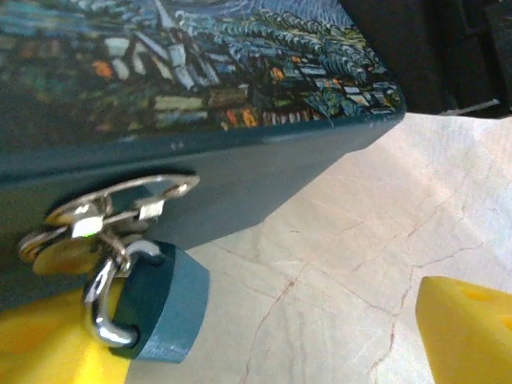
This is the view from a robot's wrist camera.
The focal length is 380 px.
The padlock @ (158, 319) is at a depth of seventy-five millimetres.
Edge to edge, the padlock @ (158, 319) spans twenty-six millimetres.
